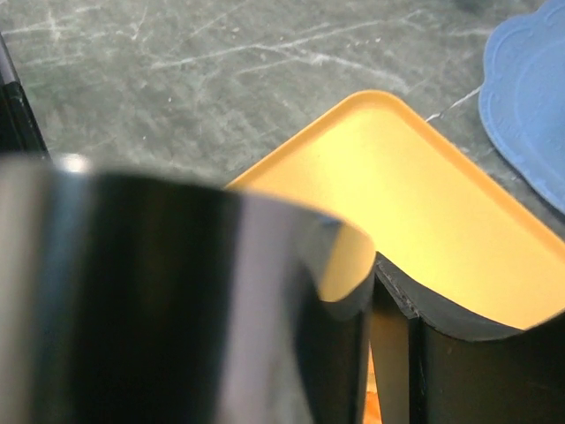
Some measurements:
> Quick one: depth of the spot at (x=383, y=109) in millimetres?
336
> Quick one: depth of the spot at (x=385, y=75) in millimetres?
354
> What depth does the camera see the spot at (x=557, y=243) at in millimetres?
270
